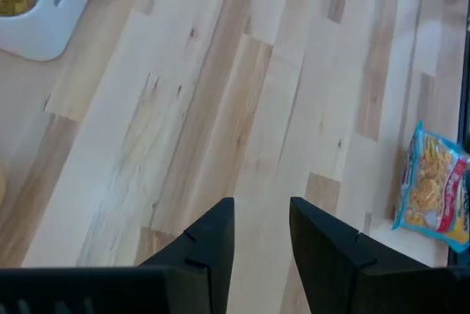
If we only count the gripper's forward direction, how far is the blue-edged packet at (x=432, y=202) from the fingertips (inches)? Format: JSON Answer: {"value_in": 8.4}
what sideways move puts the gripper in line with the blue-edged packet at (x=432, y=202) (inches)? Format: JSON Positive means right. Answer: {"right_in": 9.2}
